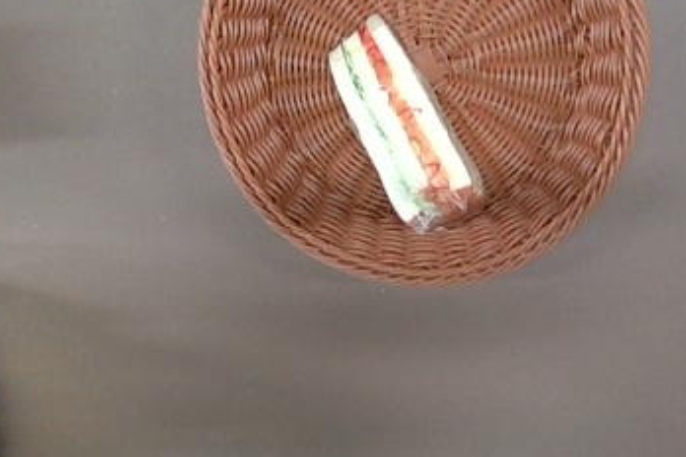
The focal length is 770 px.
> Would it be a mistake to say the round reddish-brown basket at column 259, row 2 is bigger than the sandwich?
no
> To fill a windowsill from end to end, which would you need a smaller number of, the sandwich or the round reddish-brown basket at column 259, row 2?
the round reddish-brown basket
